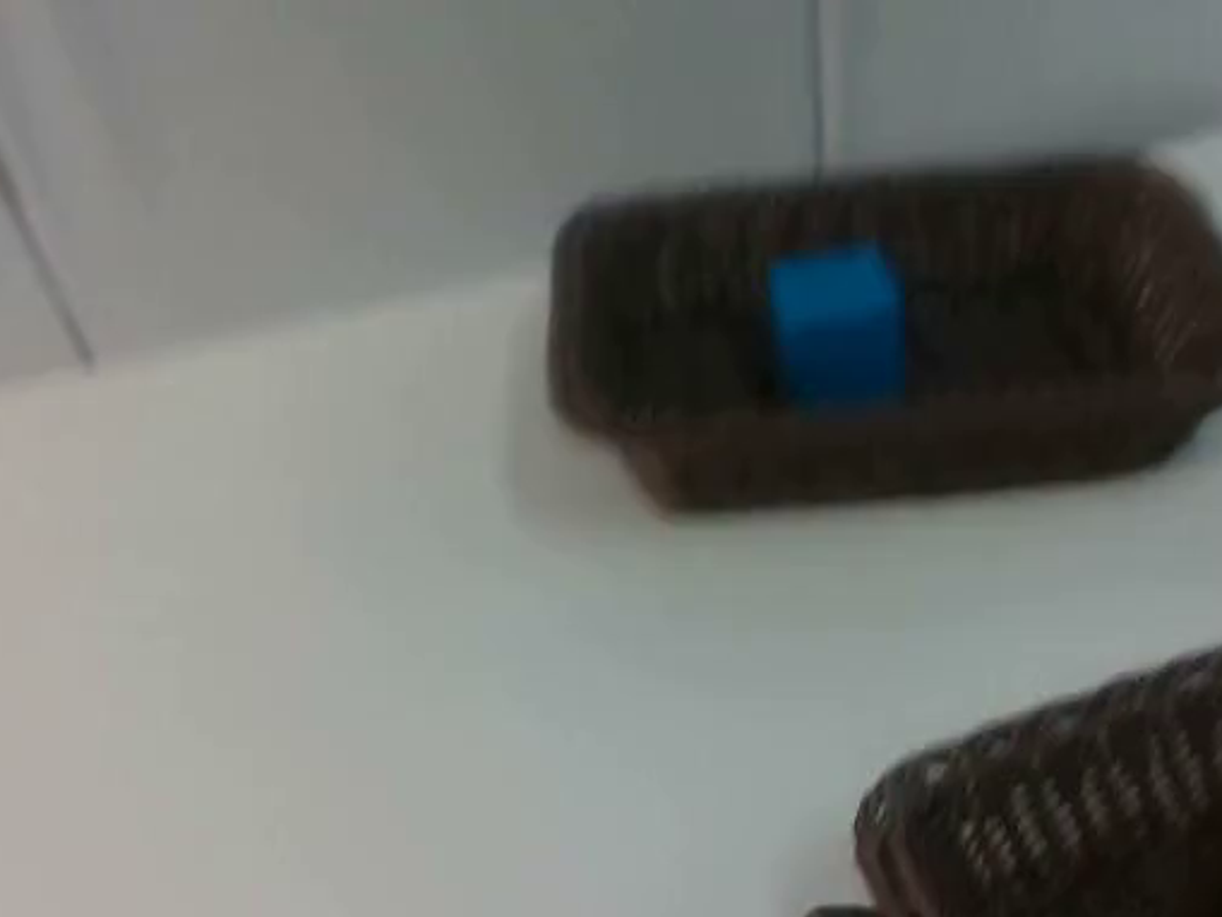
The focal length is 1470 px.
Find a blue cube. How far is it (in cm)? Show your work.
Pixel: (839, 325)
Opposite edges: (776, 336), (900, 321)
Span in the image = √((900 - 776)² + (336 - 321)²) = 125 px
Actual span ≈ 5.3 cm
Depth = focal length × actual span / span in the image = 1470 × 5.3 / 125 = 62.3 cm
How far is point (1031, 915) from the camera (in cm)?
46.6
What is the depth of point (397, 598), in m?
0.607
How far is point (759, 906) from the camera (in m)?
0.488
